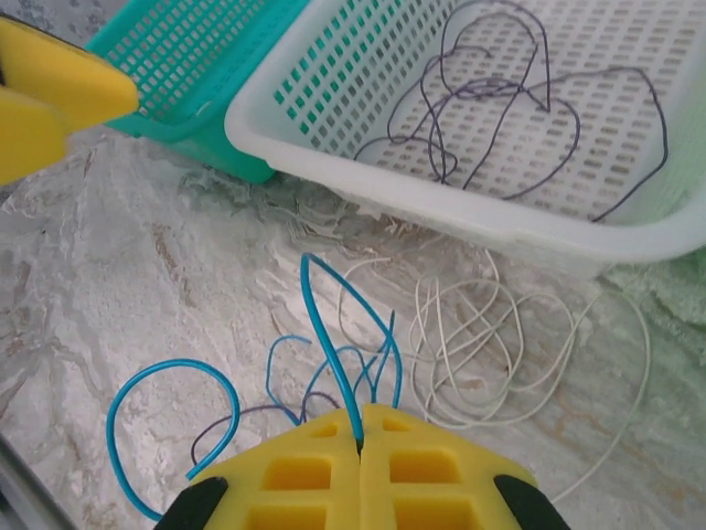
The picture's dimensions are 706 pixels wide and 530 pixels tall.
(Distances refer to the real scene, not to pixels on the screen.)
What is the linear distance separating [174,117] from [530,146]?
39.0 cm

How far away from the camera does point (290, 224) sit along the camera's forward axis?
352 mm

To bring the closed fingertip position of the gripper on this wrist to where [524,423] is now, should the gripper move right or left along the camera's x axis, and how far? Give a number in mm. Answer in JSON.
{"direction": "right", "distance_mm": 87}

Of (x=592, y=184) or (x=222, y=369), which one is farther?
(x=222, y=369)

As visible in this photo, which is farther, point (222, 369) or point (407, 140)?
point (407, 140)

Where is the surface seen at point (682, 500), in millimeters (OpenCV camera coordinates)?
(143, 102, 186)

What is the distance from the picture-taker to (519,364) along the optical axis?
0.24m

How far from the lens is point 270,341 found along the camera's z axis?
1.003ft

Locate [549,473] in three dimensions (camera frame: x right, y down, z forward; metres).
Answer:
(0.095, 0.101, 0.208)

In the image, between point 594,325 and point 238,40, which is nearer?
point 594,325

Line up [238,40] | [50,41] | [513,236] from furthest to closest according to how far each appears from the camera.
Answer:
[238,40], [50,41], [513,236]

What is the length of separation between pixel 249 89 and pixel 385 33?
131 millimetres

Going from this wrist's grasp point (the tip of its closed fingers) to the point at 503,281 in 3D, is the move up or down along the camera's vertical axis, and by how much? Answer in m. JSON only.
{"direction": "up", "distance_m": 0.026}

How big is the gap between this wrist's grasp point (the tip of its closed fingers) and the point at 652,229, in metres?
0.12

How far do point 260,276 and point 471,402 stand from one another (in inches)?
7.23

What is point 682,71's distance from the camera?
279 millimetres

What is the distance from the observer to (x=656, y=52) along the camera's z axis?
29.3 centimetres

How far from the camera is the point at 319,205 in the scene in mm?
351

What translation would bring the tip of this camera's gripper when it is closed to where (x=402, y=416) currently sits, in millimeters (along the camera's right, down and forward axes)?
(8, -6, -9)

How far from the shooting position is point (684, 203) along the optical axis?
0.15 m

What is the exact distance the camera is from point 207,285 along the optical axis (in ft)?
1.16

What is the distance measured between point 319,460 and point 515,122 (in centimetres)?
30.0

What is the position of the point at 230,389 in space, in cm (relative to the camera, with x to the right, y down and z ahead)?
(-8.6, 8.5, 29.5)

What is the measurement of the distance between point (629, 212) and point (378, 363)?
170 mm

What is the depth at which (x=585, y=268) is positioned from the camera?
214mm

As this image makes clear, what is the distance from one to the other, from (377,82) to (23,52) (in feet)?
0.76

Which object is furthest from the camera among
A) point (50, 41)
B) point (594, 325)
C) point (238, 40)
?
point (238, 40)
